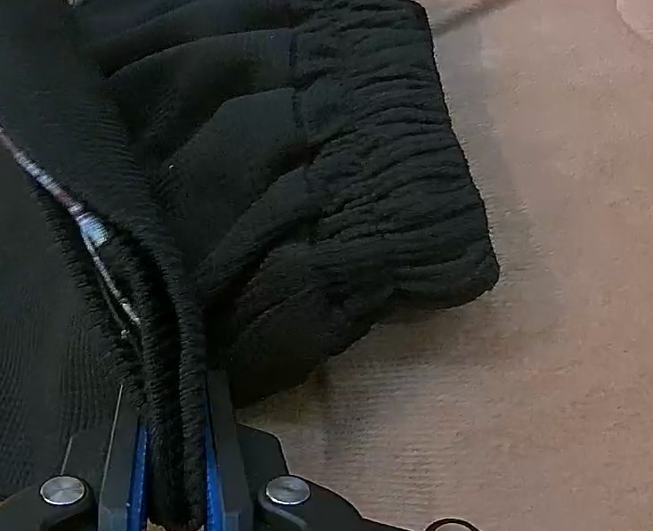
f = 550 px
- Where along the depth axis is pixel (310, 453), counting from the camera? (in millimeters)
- 173 mm
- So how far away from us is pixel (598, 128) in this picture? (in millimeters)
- 187 mm
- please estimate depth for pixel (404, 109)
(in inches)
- 6.4 in
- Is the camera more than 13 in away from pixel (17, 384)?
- no
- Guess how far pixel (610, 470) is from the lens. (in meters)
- 0.144 m
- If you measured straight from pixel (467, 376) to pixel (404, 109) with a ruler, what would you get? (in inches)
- 3.2 in
